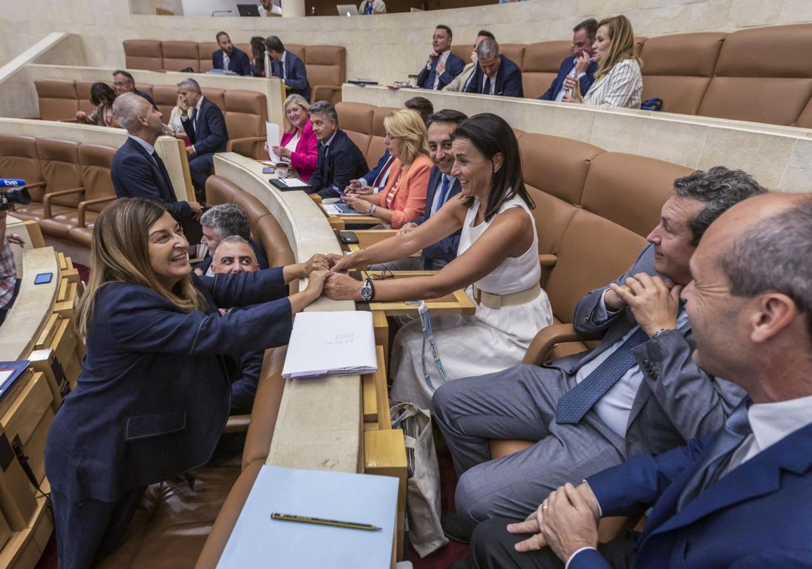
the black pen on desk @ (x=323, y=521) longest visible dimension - 0.6 ft
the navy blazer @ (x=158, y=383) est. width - 1.4 ft
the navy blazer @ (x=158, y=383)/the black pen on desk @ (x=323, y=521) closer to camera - The black pen on desk
